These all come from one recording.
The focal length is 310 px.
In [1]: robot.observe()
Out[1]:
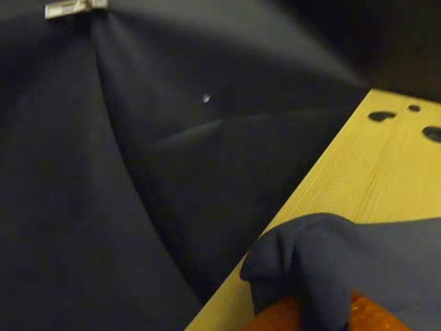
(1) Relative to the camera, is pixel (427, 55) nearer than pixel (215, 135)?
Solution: Yes
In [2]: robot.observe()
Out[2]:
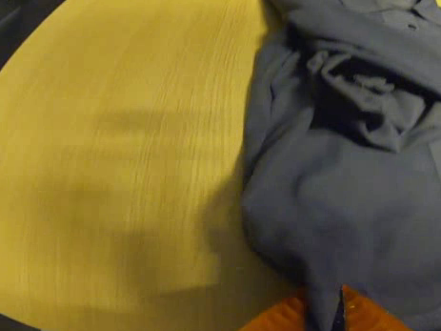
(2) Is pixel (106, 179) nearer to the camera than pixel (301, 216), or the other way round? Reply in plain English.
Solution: Looking at pixel (301, 216) and pixel (106, 179), what sits nearer the lens is pixel (301, 216).
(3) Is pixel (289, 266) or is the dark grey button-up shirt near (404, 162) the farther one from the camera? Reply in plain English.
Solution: As for pixel (289, 266) and the dark grey button-up shirt near (404, 162), the farther away is the dark grey button-up shirt near (404, 162).
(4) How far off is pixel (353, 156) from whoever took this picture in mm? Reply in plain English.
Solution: Along the camera's viewing axis, pixel (353, 156) is 200 millimeters out.
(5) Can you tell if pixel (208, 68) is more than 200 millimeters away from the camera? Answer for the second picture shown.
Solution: Yes
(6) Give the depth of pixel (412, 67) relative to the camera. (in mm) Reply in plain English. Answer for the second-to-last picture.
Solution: The distance from the camera to pixel (412, 67) is 412 millimeters.
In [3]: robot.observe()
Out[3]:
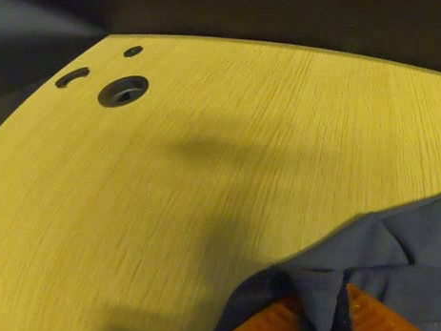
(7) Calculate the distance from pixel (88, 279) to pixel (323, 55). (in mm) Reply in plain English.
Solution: Pixel (323, 55) lies at a distance from pixel (88, 279) of about 307 millimeters.
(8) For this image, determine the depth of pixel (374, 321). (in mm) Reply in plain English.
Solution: From the lens, pixel (374, 321) is about 92 millimeters away.
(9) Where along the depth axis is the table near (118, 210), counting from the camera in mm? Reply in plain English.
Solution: The table near (118, 210) appears at a camera distance of 198 millimeters.
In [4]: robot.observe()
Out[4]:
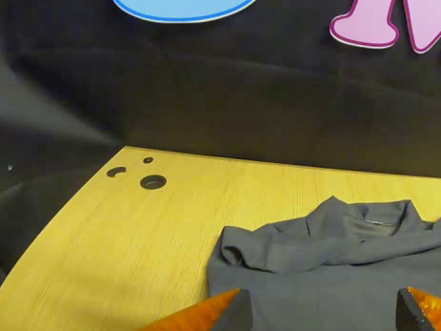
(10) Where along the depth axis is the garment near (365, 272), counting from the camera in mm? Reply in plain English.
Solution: The camera sees the garment near (365, 272) at a depth of 376 millimeters.
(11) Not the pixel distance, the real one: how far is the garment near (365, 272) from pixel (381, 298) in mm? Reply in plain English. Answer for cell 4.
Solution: The distance of the garment near (365, 272) from pixel (381, 298) is about 59 millimeters.
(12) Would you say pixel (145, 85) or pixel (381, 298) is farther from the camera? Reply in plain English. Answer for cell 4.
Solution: Of pixel (145, 85) and pixel (381, 298), the more remote from the camera is pixel (145, 85).
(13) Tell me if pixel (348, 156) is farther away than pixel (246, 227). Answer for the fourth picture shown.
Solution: Yes
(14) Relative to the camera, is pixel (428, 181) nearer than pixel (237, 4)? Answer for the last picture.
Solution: No
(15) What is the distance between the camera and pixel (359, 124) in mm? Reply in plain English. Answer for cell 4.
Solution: The depth of pixel (359, 124) is 544 millimeters.
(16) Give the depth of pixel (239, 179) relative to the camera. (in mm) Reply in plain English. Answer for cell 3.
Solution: The camera's distance to pixel (239, 179) comes out to 200 millimeters.
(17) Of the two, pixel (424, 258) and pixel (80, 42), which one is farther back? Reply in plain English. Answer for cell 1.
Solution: Comparing how far pixel (424, 258) and pixel (80, 42) are from the camera, the farther is pixel (80, 42).
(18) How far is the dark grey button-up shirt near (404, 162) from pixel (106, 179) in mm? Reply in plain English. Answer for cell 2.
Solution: The direct distance between the dark grey button-up shirt near (404, 162) and pixel (106, 179) works out to 229 millimeters.
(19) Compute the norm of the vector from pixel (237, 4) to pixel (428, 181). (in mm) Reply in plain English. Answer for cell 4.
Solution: In the real scene, pixel (237, 4) and pixel (428, 181) are separated by 604 millimeters, point to point.
